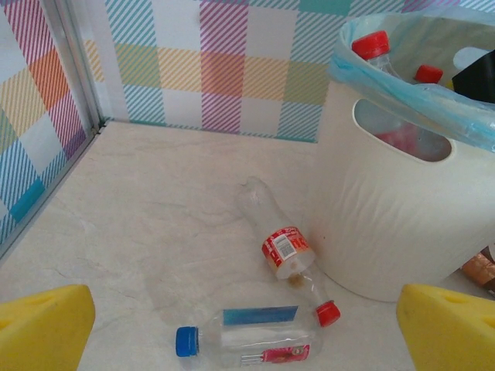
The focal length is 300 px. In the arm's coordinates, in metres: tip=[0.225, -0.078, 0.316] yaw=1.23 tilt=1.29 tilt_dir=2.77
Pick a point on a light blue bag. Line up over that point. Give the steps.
Light blue bag: at (401, 85)
Going straight down, the gripper lands: below the image
Error right in the image ≈ 0.119 m
Error up in the image ≈ 0.173 m
Image right, in the arm's axes = (cos(yaw), sin(yaw)) = (cos(1.23), sin(1.23)) = (0.334, 0.942)
Image up, in the arm's axes = (-sin(yaw), cos(yaw)) = (-0.942, 0.334)
Move = error right × image right + error up × image up = 0.119 × (0.334, 0.942) + 0.173 × (-0.942, 0.334) = (-0.123, 0.170) m
New position = tip + move = (0.225, -0.078) + (-0.123, 0.170) = (0.102, 0.092) m
Distance to move = √((-0.123)² + 0.170²) = 0.210 m
Lined up before moving (within 0.02 m)? 0.210 ≥ 0.02, so no
